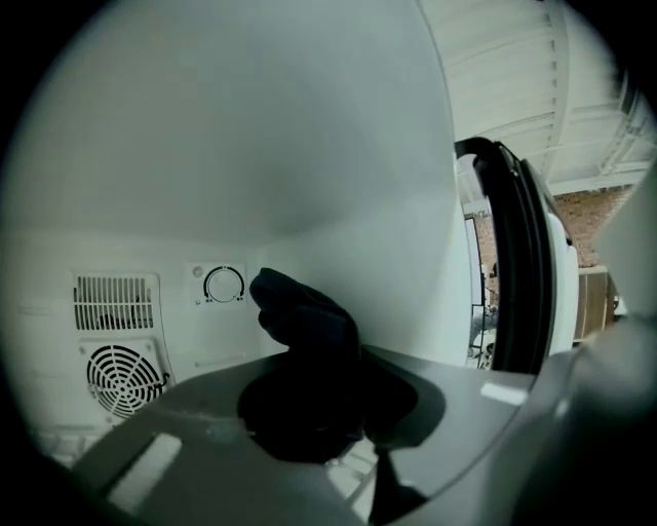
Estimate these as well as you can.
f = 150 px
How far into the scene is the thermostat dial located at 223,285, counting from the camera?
Approx. 14.9cm
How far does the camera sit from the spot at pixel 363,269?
Approx. 10.2cm
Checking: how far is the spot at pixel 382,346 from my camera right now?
Approx. 9.2cm
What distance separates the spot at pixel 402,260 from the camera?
Approx. 8.6cm
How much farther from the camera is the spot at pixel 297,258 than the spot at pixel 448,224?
Approx. 7.2cm
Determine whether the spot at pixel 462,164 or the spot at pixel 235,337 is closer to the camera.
The spot at pixel 235,337
